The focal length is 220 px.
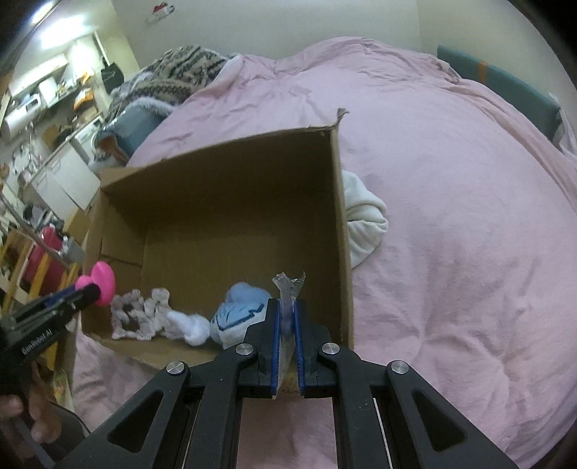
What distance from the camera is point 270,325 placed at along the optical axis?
0.099 meters

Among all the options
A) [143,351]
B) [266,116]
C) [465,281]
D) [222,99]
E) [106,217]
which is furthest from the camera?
[222,99]

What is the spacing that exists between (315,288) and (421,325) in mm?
124

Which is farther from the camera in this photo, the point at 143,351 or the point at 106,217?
the point at 106,217

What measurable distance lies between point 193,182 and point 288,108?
0.526 metres

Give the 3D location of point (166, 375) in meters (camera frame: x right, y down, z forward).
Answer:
(-0.042, 0.044, 0.060)

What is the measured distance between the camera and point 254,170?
0.200 m

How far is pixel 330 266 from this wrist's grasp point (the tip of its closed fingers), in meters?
0.106

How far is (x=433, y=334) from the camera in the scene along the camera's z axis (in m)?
0.183

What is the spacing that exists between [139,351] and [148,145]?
20.93 inches

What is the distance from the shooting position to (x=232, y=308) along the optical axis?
0.567 feet

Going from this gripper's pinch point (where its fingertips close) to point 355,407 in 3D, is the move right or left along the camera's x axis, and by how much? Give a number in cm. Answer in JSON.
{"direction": "right", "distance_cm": 1.9}

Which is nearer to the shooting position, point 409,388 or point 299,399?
point 409,388

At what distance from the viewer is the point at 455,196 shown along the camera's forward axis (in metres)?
0.255

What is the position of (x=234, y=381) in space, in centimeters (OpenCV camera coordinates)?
(-1.7, 4.3, 6.2)

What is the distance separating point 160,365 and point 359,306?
19.5 cm

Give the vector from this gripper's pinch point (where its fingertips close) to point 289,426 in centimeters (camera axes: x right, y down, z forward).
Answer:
(0.1, 12.3, 2.5)

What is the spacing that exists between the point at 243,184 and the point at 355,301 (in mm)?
171

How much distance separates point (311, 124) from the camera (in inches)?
17.94

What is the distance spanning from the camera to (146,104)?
46.8 cm

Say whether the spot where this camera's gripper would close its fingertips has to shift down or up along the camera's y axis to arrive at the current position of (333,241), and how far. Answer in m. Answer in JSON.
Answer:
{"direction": "up", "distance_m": 0.046}

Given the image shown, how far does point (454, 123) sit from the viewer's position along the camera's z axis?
38.3cm

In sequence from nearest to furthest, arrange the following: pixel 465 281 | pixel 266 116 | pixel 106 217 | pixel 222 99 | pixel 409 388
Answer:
pixel 409 388, pixel 465 281, pixel 106 217, pixel 266 116, pixel 222 99

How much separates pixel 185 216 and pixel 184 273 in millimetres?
79

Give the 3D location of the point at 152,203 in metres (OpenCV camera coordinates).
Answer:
(-0.181, -0.063, 0.254)

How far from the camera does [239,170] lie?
20.1 centimetres
